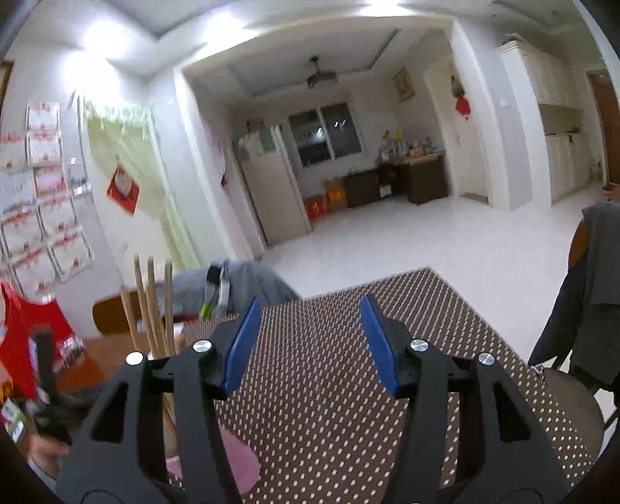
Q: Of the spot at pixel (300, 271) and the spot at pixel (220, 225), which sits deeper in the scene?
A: the spot at pixel (300, 271)
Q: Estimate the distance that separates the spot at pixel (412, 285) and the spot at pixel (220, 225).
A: 1.92 m
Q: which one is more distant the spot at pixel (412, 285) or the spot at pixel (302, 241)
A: the spot at pixel (302, 241)
